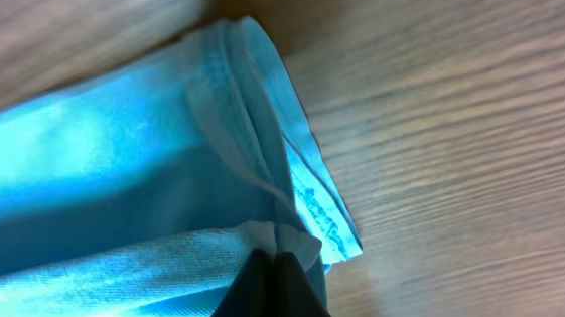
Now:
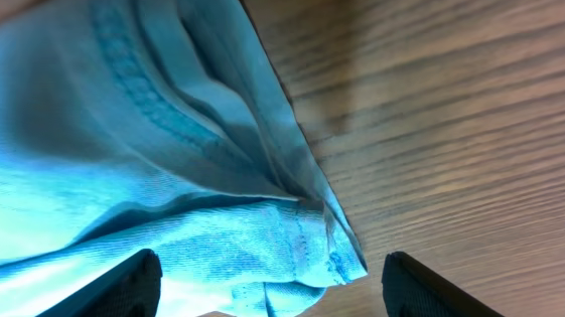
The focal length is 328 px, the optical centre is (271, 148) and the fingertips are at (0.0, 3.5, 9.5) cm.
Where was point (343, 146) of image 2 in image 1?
[342, 149]
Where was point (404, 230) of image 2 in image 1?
[391, 219]
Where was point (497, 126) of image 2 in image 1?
[447, 136]
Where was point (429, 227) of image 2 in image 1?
[410, 217]
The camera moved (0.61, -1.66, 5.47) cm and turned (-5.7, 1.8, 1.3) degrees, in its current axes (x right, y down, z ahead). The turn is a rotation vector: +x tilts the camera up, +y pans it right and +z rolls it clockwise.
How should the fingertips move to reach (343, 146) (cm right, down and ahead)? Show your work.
In image 1: (342, 149)
Lens distortion: small
With the camera's turn undone = (342, 149) rotated by (5.7, -1.8, -1.3) degrees = (331, 115)
Parallax in y = 115 − 146 = -31 px
Pixels from centre = 115 − 148 = -33 px
Depth = (focal length × move down − pixels from centre × move ahead) ÷ parallax = (328 × (-1.66) − (-33) × 5.47) ÷ (-31) = (-544.48 − (-180.51)) ÷ (-31) = -363.97 ÷ (-31) = 11.7 cm
Right of the camera = (x − centre x) × depth ÷ focal length = (343 − 271) × 11.7 ÷ 328 = 2.6 cm
Down from the camera = (y − centre y) × depth ÷ focal length = (146 − 148) × 11.7 ÷ 328 = -0.1 cm
From the fingertips = (right, down, depth) − fingertips = (2.6, -0.1, 11.7) − (0.0, 3.5, 9.5) = (2.6, -3.6, 2.2) cm
Between the fingers? no
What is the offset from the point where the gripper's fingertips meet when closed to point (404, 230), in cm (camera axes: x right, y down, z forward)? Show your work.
In image 1: (391, 219)
Lens distortion: small
With the camera's turn undone = (391, 219) rotated by (5.7, -1.8, -1.3) degrees = (379, 182)
Parallax in y = 182 − 230 = -48 px
Pixels from centre = 182 − 148 = 34 px
Depth = (focal length × move down − pixels from centre × move ahead) ÷ parallax = (328 × (-1.66) − 34 × 5.47) ÷ (-48) = (-544.48 − 185.98) ÷ (-48) = -730.46 ÷ (-48) = 15.2 cm
Right of the camera = (x − centre x) × depth ÷ focal length = (404 − 271) × 15.2 ÷ 328 = 6.2 cm
Down from the camera = (y − centre y) × depth ÷ focal length = (230 − 148) × 15.2 ÷ 328 = 3.8 cm
From the fingertips = (right, down, depth) − fingertips = (6.2, 3.8, 15.2) − (0.0, 3.5, 9.5) = (6.2, 0.3, 5.7) cm
Between the fingers? no
